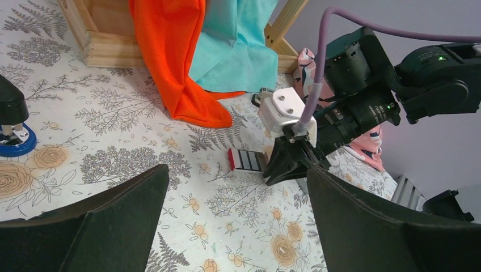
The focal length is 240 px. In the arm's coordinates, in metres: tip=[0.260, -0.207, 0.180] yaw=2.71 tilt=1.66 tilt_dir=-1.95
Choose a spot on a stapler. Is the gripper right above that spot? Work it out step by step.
Stapler: pixel (17, 135)
Going straight down, the gripper lands at: (158, 258)
Offset right in the picture ≈ -0.170 m
Offset up in the picture ≈ 0.082 m
Picture right, in the arm's axes = (cos(yaw), sin(yaw)) = (cos(2.71), sin(2.71)) = (-0.908, 0.418)
Picture up, in the arm's axes = (-sin(yaw), cos(yaw)) = (-0.418, -0.908)
Move = offset right × picture right + offset up × picture up = -0.170 × (-0.908, 0.418) + 0.082 × (-0.418, -0.908) = (0.120, -0.146) m
New position = tip + move = (0.260, -0.207) + (0.120, -0.146) = (0.380, -0.353) m
Distance to move = √(0.120² + (-0.146)²) = 0.189 m
Lined up (within 0.02 m)? 0.189 ≥ 0.02, so no
